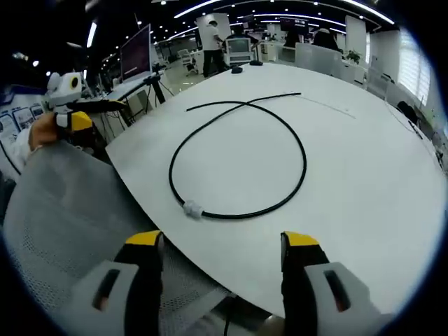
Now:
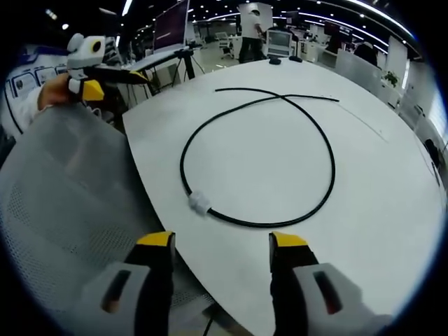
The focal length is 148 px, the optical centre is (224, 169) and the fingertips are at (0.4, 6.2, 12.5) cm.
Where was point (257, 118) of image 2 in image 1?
[229, 128]
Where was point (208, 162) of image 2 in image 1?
[193, 173]
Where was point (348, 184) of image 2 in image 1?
[319, 168]
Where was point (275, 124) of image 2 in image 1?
[245, 129]
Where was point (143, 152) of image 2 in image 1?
[133, 178]
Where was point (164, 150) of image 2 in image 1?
[152, 171]
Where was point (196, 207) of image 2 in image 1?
[191, 213]
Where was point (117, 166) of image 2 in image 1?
[112, 196]
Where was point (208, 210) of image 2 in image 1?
[202, 213]
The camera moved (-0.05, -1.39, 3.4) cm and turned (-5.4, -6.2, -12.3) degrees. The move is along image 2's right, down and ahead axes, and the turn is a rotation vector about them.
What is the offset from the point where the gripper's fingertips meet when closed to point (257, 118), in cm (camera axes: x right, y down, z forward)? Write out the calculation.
Same point in image 1: (229, 128)
Lens distortion: small
Without the rotation = (229, 128) rotated by (5.4, 6.2, 12.3) degrees = (256, 116)
Shift in y = 116 − 118 = -2 px, too small to triangulate
Depth by eye ≈ 30.9 cm
Right of the camera ≈ 7.3 cm
Down from the camera ≈ -11.2 cm
Offset = (right, down, depth) − fingertips = (7.3, -11.2, 30.9) − (0.4, 6.2, 12.5) = (6.9, -17.4, 18.4) cm
Between the fingers? no
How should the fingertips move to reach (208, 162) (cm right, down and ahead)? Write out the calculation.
Same point in image 1: (193, 173)
Lens distortion: small
Without the rotation = (193, 173) rotated by (5.4, 6.2, 12.3) degrees = (211, 154)
Shift in y = 154 − 162 = -8 px, too small to triangulate
Depth by eye ≈ 24.8 cm
Right of the camera = (x − centre x) × depth ÷ focal length = (208 − 224) × 24.8 ÷ 148 = -2.7 cm
Down from the camera = (y − centre y) × depth ÷ focal length = (162 − 169) × 24.8 ÷ 148 = -1.2 cm
Offset = (right, down, depth) − fingertips = (-2.7, -1.2, 24.8) − (0.4, 6.2, 12.5) = (-3.1, -7.4, 12.3) cm
Between the fingers? no
